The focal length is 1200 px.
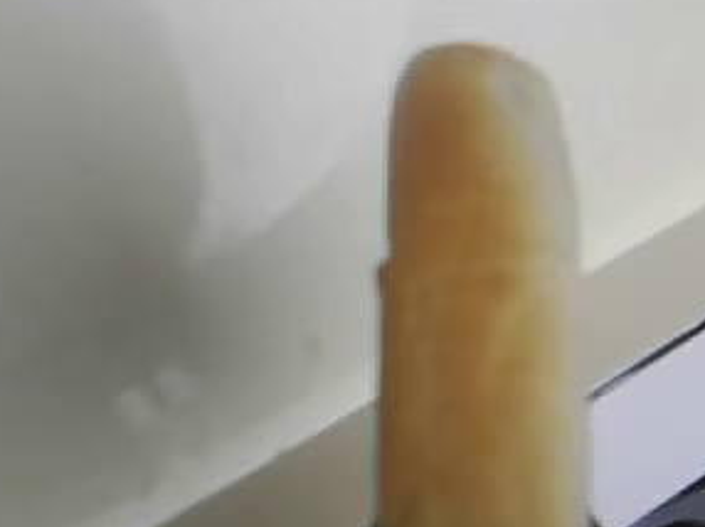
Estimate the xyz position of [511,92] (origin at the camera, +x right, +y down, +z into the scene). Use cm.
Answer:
(1.2, -1.3, 9.1)

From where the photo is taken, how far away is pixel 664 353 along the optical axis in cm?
23.7

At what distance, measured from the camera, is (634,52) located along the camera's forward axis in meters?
0.24

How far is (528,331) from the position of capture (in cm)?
8.0

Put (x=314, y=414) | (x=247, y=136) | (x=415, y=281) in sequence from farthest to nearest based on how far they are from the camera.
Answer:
(x=314, y=414)
(x=247, y=136)
(x=415, y=281)

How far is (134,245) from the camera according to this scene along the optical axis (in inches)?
8.10

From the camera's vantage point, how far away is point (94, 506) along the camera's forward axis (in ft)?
0.71

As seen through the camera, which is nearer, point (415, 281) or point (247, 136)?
point (415, 281)

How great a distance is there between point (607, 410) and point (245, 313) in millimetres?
97

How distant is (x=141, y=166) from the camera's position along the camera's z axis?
0.663 ft

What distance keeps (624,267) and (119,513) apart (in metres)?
0.11

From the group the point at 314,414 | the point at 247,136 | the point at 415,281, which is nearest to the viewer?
the point at 415,281

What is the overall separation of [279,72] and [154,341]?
2.00 inches

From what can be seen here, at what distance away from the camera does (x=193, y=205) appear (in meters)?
0.21

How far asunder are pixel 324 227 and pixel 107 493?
0.197 feet

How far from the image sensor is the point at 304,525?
0.717 feet

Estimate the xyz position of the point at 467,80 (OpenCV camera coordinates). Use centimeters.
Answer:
(0.9, -1.4, 9.2)

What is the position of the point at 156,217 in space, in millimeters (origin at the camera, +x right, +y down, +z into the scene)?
(-32, -7, 206)

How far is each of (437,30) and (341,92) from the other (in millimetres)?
22

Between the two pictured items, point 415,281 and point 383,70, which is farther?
point 383,70

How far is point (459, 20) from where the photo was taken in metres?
0.22
